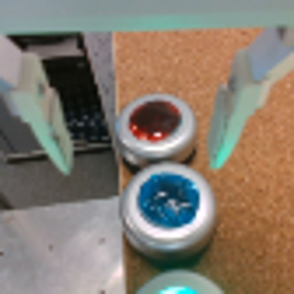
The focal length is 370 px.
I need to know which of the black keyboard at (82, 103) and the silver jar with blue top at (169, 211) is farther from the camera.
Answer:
The black keyboard
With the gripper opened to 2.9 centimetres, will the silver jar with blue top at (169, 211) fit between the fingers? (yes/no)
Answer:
No
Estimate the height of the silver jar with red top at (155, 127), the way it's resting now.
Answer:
4.2 centimetres
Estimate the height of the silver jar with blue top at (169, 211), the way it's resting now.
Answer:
4.4 centimetres
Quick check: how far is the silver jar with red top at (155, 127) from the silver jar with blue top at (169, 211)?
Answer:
7.5 centimetres
